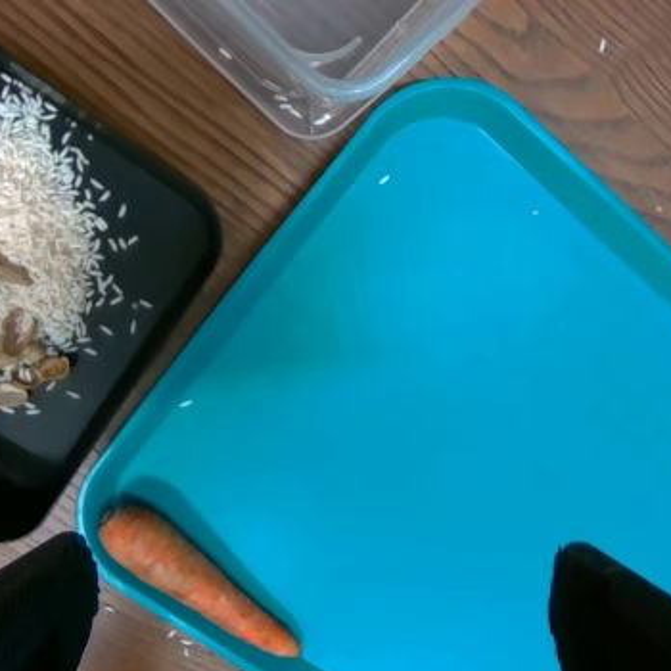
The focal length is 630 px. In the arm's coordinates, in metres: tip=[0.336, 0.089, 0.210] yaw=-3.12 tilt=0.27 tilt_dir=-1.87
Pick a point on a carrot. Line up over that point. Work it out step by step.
Carrot: pixel (146, 545)
Going straight down, the gripper lands at: (285, 330)
Offset right in the image ≈ -0.067 m
Offset up in the image ≈ -0.100 m
Image right, in the arm's axes = (cos(yaw), sin(yaw)) = (cos(-3.12), sin(-3.12)) = (-1.000, -0.022)
Image up, in the arm's axes = (-sin(yaw), cos(yaw)) = (0.022, -1.000)
Move = offset right × image right + offset up × image up = -0.067 × (-1.000, -0.022) + (-0.100) × (0.022, -1.000) = (0.065, 0.101) m
New position = tip + move = (0.336, 0.089) + (0.065, 0.101) = (0.401, 0.190) m
Length of the move = √(0.065² + 0.101²) = 0.120 m
Lined up before moving (within 0.02 m)? 0.120 ≥ 0.02, so no
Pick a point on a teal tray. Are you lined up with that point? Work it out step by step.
Teal tray: pixel (470, 390)
Going straight down, the gripper lands at: (285, 330)
Offset right in the image ≈ 0.094 m
Offset up in the image ≈ -0.031 m
Image right, in the arm's axes = (cos(yaw), sin(yaw)) = (cos(-3.12), sin(-3.12)) = (-1.000, -0.022)
Image up, in the arm's axes = (-sin(yaw), cos(yaw)) = (0.022, -1.000)
Move = offset right × image right + offset up × image up = 0.094 × (-1.000, -0.022) + (-0.031) × (0.022, -1.000) = (-0.095, 0.029) m
New position = tip + move = (0.336, 0.089) + (-0.095, 0.029) = (0.241, 0.118) m
Length of the move = √((-0.095)² + 0.029²) = 0.099 m
Lined up (within 0.02 m)? 0.099 ≥ 0.02, so no
